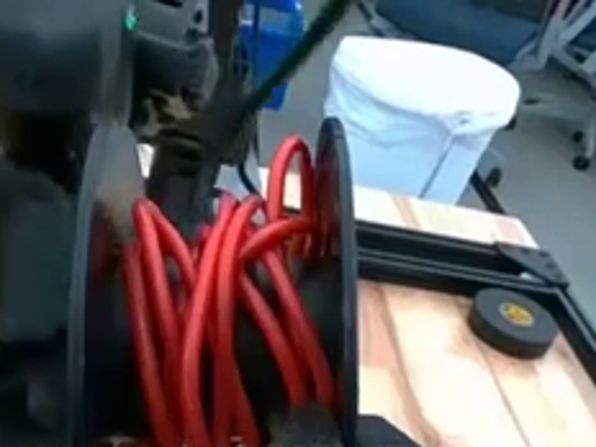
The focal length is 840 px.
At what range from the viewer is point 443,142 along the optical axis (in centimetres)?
185.0

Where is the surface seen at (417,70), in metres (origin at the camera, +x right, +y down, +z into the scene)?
(0.263, -0.336, 1.905)

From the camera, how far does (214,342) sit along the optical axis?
0.121 m

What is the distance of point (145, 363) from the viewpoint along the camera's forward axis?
12.0 centimetres

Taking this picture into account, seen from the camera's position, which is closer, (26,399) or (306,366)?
(306,366)

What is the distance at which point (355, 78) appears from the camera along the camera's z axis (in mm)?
1833

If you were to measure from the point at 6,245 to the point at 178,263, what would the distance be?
12.8 cm

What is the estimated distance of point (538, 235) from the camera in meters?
2.861

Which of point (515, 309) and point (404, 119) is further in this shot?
point (404, 119)

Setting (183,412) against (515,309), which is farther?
(515,309)

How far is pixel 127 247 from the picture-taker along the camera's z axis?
12.9 centimetres

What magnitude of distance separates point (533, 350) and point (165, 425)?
633 mm

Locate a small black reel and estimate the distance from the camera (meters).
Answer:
(209,312), 0.122 meters

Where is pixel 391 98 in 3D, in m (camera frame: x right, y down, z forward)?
(0.194, -0.258, 1.792)

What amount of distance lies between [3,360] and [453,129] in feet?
5.463

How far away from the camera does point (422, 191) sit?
1.928m

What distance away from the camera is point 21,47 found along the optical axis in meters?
0.210

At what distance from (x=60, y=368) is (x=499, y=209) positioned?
9.295 ft
